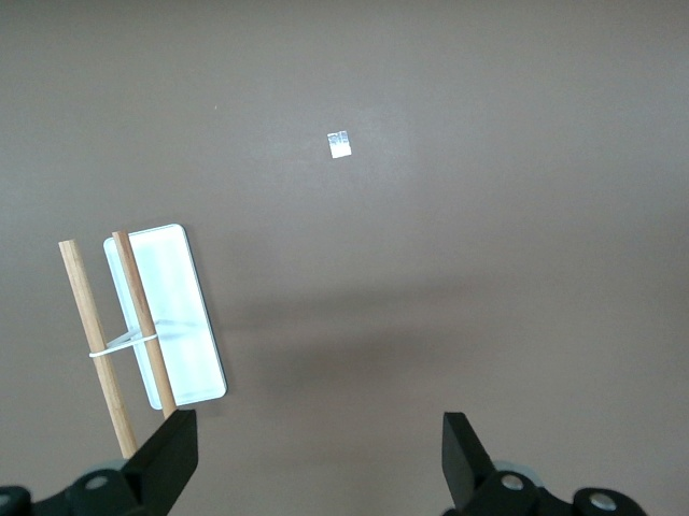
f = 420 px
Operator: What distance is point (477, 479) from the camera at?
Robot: Point (477, 479) sits about 4.4in away.
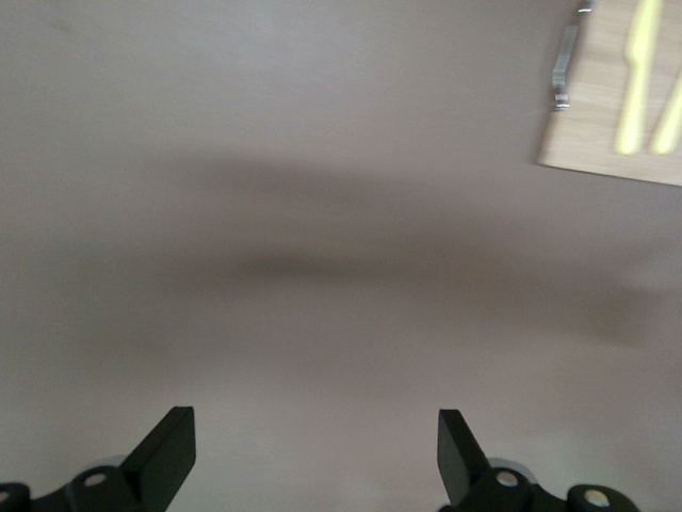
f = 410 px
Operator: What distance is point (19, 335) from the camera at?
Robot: Point (19, 335) sits about 18.5in away.
